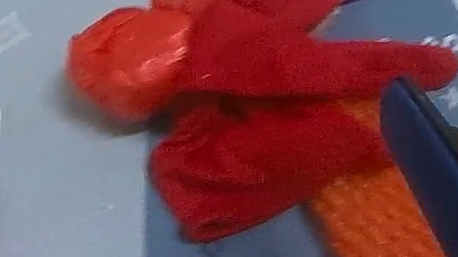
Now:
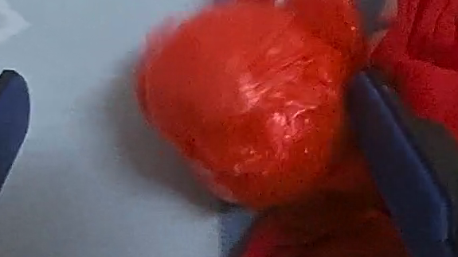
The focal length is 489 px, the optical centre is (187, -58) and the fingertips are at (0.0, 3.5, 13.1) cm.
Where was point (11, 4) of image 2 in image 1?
[22, 23]
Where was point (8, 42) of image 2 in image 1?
[18, 44]
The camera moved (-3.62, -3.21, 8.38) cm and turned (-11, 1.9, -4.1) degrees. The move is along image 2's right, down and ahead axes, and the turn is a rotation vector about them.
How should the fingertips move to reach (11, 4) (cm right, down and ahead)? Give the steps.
Same point in image 1: (22, 23)
Lens distortion: large, but it mostly cancels out here
Without the rotation = (22, 23) rotated by (11, -1.9, 4.1) degrees = (4, -84)
Disparity in y = -84 - 4 = -88 px
Pixels from centre = -84 - (-58) = -26 px
Depth = (focal length · move down - pixels from centre · move ahead) / disparity = (489 · (-3.21) - (-26) · 8.38) / (-88) = (-1569.69 - (-217.88)) / (-88) = -1351.81 / (-88) = 15.4 cm
Right of the camera ≈ -5.8 cm
Down from the camera ≈ 2.0 cm
From the fingertips = (right, down, depth) - fingertips = (-5.8, 2.0, 15.4) - (0.0, 3.5, 13.1) = (-5.8, -1.5, 2.3) cm
Between the fingers? no
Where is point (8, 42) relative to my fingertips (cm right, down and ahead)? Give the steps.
Same point in image 1: (18, 44)
Lens distortion: large, but it mostly cancels out here
Without the rotation = (18, 44) rotated by (11, -1.9, 4.1) degrees = (-1, -63)
Disparity in y = -63 - 42 = -105 px
Pixels from centre = -63 - (-58) = -5 px
Depth = (focal length · move down - pixels from centre · move ahead) / disparity = (489 · (-3.21) - (-5) · 8.38) / (-105) = (-1569.69 - (-41.9)) / (-105) = -1527.79 / (-105) = 14.6 cm
Right of the camera ≈ -5.7 cm
Down from the camera ≈ 3.2 cm
From the fingertips = (right, down, depth) - fingertips = (-5.7, 3.2, 14.6) - (0.0, 3.5, 13.1) = (-5.7, -0.3, 1.5) cm
Between the fingers? no
